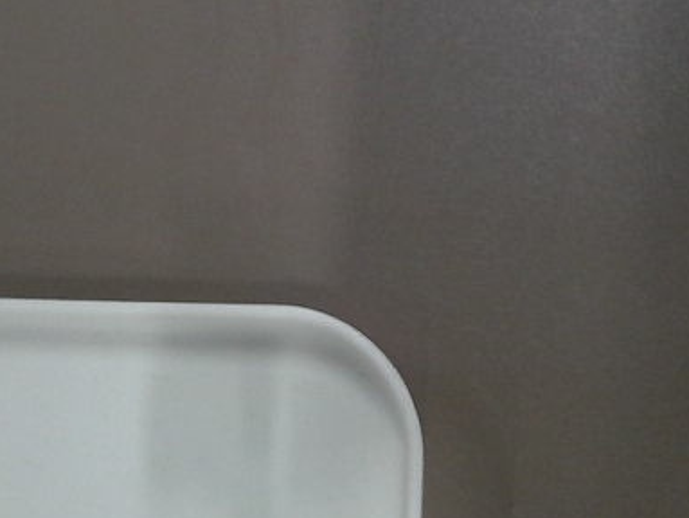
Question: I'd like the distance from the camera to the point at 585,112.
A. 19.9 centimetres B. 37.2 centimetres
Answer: A.

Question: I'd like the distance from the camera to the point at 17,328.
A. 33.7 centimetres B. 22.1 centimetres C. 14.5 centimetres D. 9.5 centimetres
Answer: B.

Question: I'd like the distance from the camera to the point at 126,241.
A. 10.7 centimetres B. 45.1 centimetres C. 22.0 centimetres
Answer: C.

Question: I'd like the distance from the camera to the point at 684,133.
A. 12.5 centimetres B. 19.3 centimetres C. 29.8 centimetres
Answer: B.

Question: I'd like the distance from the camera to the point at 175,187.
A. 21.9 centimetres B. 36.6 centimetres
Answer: A.

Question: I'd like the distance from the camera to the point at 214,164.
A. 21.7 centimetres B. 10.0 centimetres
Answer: A.

